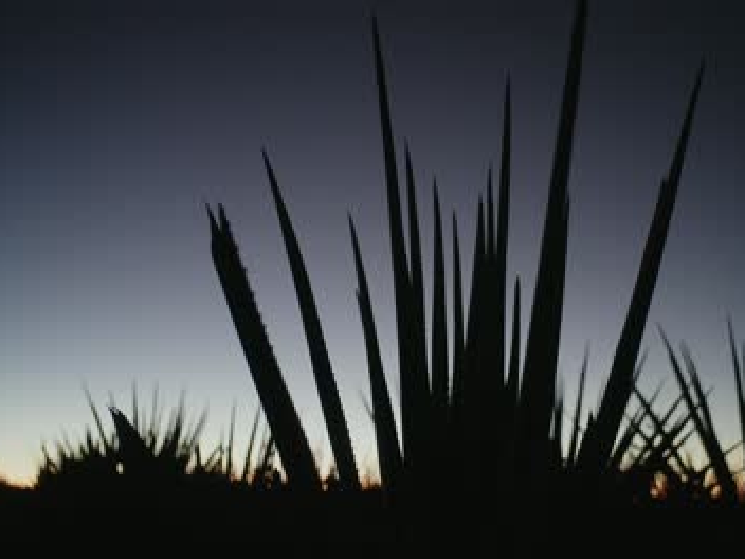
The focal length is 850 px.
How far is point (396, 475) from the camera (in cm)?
192.5
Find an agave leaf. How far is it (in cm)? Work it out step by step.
Position in the image: (638, 308)
Edge pixels: (595, 469), (701, 66)
Span in pixels = sqrt((701 - 595)^2 + (469 - 66)^2) = 417 px
Physical span: about 85.0 cm
Depth = focal length * physical span / span in pixels = 850 * 85.0 / 417 = 173.3 cm
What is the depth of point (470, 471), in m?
1.88
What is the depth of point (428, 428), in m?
1.91
